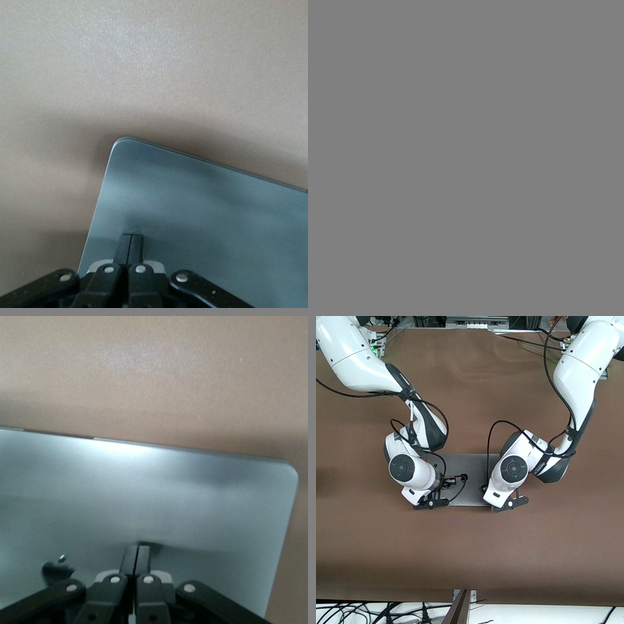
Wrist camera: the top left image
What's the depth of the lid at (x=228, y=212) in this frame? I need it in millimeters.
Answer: Close to 160 millimeters.
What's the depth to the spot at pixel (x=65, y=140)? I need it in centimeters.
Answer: Close to 15.3 centimeters.
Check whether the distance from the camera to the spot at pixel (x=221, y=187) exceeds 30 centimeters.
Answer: nope
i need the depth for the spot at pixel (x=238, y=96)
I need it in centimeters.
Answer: About 15.2 centimeters from the camera.
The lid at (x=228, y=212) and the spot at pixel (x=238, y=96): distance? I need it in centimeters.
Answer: The distance is about 7.2 centimeters.
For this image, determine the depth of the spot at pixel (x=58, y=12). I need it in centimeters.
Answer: 13.8 centimeters.
